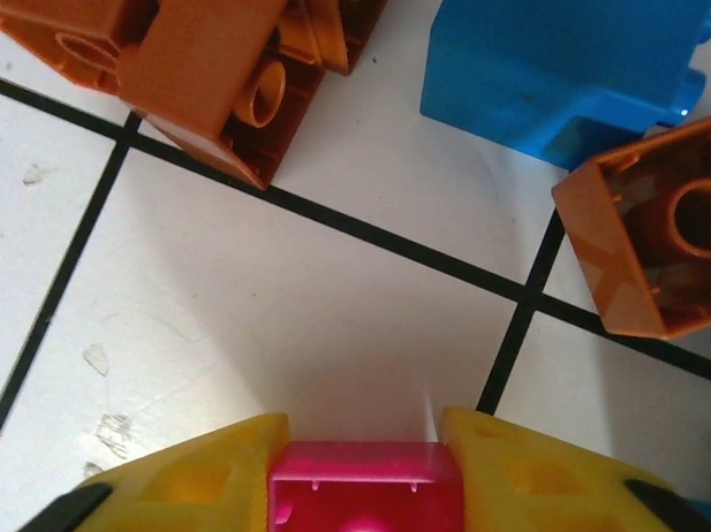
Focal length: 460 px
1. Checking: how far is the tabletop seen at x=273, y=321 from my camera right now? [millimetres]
Maybe 101mm.
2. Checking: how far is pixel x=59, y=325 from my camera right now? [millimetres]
Maybe 104mm.
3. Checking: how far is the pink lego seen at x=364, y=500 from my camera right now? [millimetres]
Maybe 86mm.
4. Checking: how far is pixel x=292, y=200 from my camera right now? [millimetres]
Maybe 103mm.
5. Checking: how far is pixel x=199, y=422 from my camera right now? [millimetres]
Maybe 100mm.
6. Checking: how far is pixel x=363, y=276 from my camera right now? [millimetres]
Maybe 100mm.
